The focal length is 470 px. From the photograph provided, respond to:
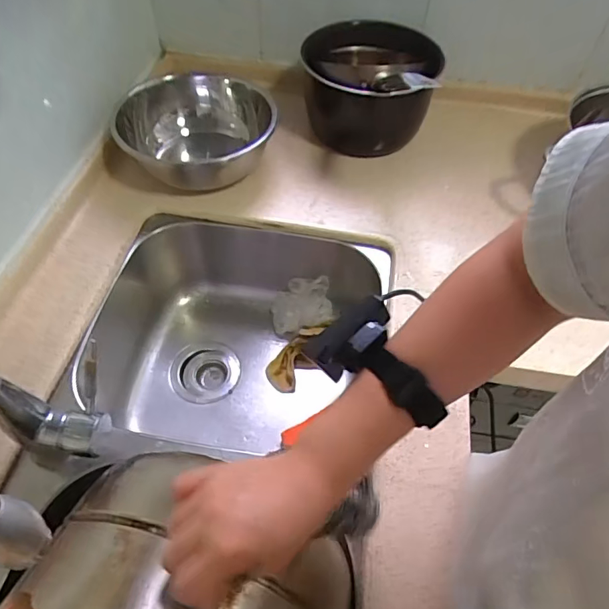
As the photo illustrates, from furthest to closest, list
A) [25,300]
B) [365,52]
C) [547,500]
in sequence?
[365,52], [25,300], [547,500]

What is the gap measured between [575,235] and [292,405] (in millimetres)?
528

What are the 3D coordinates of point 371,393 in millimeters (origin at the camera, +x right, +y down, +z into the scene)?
(49, 65, 341)

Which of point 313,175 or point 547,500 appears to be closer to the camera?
point 547,500

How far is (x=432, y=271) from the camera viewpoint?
0.658 m

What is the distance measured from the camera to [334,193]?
30.48 inches

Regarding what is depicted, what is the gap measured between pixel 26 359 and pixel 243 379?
31.1 cm

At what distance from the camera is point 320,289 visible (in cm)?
77.1

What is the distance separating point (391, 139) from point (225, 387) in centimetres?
61.0

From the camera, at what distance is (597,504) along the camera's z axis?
7.20 inches

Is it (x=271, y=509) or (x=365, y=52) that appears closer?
(x=271, y=509)

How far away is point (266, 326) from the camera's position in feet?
2.723

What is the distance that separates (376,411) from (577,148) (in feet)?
0.692

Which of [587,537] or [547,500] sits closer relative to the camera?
[587,537]

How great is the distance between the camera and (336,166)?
32.11 inches

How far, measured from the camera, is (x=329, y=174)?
2.676 feet

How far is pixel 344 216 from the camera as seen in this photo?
726 millimetres

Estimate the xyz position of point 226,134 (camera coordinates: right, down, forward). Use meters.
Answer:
(-0.142, -0.310, 0.846)

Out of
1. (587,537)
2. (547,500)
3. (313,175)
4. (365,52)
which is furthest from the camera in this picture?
(365,52)

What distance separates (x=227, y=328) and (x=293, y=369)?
14.8 cm

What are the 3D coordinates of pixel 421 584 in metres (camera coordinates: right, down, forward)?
(0.110, 0.262, 0.435)

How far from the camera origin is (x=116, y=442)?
0.503 metres

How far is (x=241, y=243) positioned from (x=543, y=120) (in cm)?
65.4
